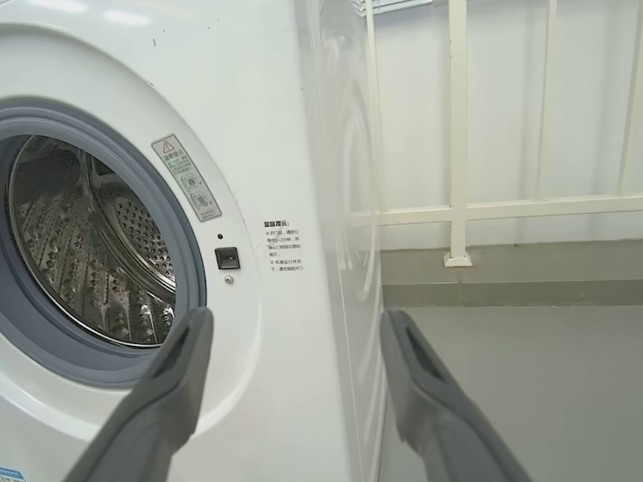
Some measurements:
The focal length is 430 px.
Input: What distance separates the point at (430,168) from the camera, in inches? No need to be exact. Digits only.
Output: 44
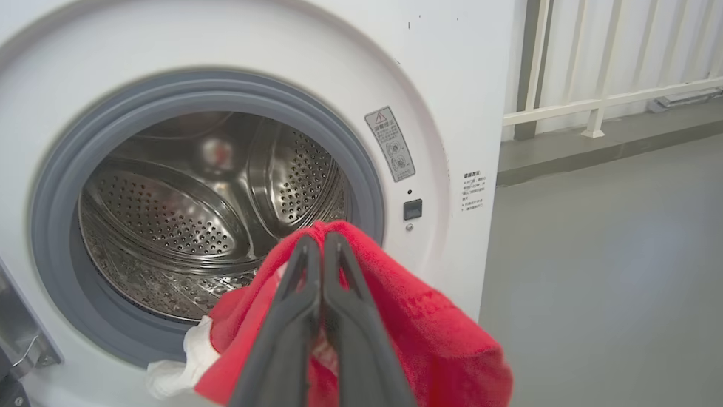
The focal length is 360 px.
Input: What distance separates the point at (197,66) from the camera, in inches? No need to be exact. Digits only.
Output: 10
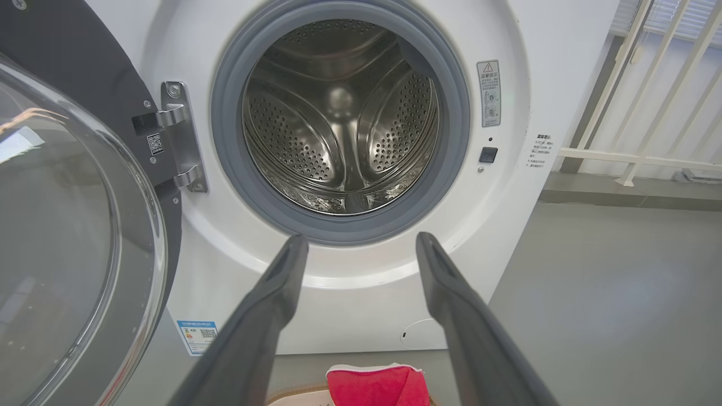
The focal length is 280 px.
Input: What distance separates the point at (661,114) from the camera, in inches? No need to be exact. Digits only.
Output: 45
